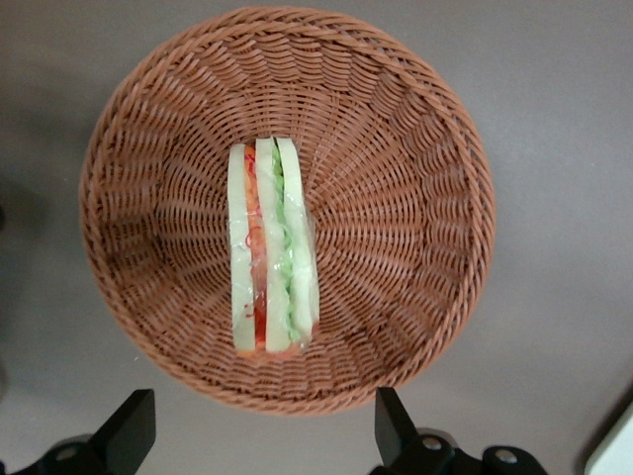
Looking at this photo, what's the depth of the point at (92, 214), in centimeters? 26.8 cm
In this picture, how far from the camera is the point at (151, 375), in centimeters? 37.0 cm
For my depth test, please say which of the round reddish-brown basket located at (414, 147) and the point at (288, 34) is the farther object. the round reddish-brown basket located at (414, 147)
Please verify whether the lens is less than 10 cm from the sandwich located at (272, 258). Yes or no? no
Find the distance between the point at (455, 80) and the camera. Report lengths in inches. 11.4 in
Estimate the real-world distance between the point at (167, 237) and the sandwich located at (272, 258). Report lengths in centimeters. 13.3 cm
